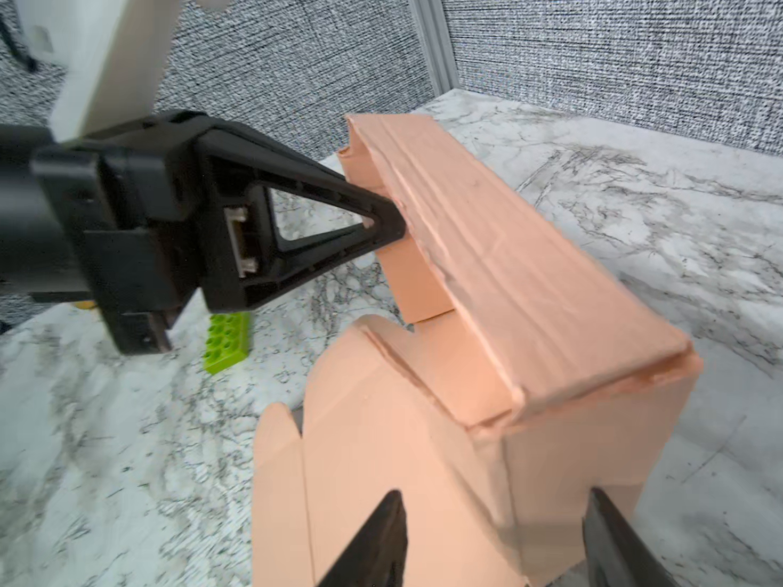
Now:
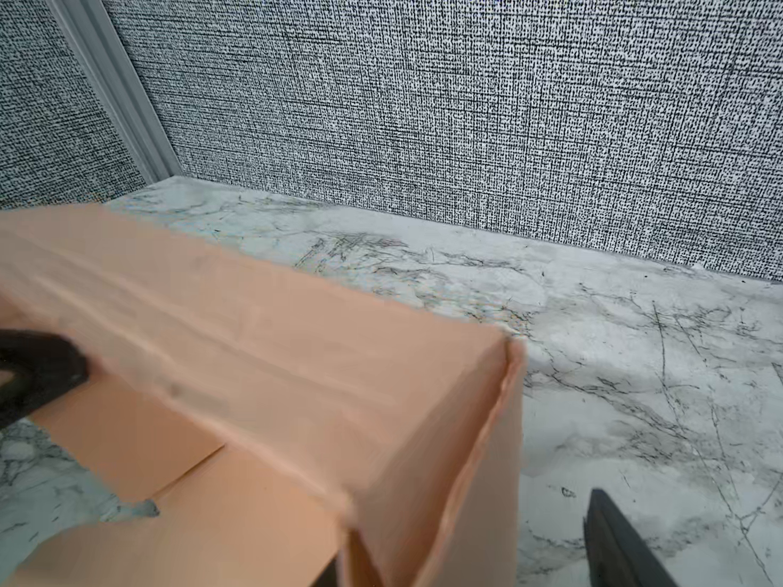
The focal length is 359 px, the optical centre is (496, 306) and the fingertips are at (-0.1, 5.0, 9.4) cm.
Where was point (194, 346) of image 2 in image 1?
[461, 250]
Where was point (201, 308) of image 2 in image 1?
[469, 222]
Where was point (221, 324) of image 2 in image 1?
[478, 239]
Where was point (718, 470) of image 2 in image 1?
out of view
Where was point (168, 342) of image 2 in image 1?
[449, 241]
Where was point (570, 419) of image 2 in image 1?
out of view
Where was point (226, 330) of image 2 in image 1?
[480, 246]
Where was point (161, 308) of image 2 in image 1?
[449, 214]
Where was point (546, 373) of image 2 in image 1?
out of view
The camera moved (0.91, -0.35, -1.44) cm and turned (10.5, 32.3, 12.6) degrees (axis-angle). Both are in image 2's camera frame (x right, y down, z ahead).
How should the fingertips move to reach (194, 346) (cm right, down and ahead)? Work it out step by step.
Match in image 1: (461, 250)
Lens distortion: small, but non-square pixels can throw off triangulation
Depth ≈ 7.8 cm
Right of the camera = (x − centre x) × depth ÷ focal length = (194 − 496) × 7.8 ÷ 359 = -6.6 cm
Down from the camera = (y − centre y) × depth ÷ focal length = (346 − 306) × 7.8 ÷ 359 = 0.9 cm
Offset = (right, down, depth) − fingertips = (-6.6, 0.9, 7.8) − (-0.1, 5.0, 9.4) = (-6.5, -4.1, -1.6) cm
Between the fingers? no
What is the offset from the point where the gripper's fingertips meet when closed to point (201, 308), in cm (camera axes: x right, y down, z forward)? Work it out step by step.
Match in image 1: (469, 222)
Lens distortion: small, but non-square pixels can throw off triangulation
Depth ≈ 8.6 cm
Right of the camera = (x − centre x) × depth ÷ focal length = (201 − 496) × 8.6 ÷ 359 = -7.1 cm
Down from the camera = (y − centre y) × depth ÷ focal length = (308 − 306) × 8.6 ÷ 359 = 0.0 cm
Offset = (right, down, depth) − fingertips = (-7.1, 0.0, 8.6) − (-0.1, 5.0, 9.4) = (-7.0, -5.0, -0.8) cm
Between the fingers? no
